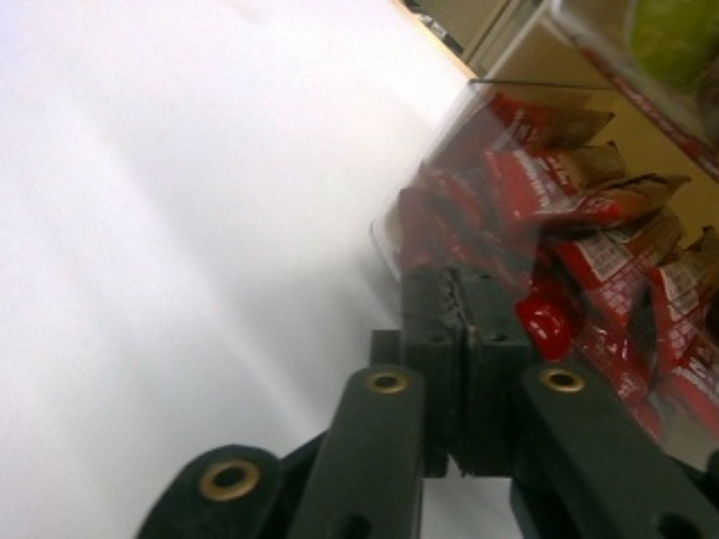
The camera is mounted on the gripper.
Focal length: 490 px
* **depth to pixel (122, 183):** 16.0 centimetres
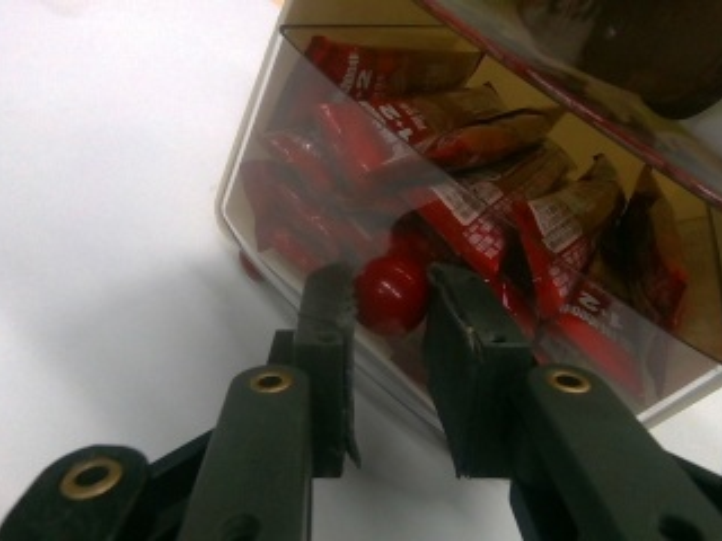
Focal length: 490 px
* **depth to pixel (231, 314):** 15.3 centimetres
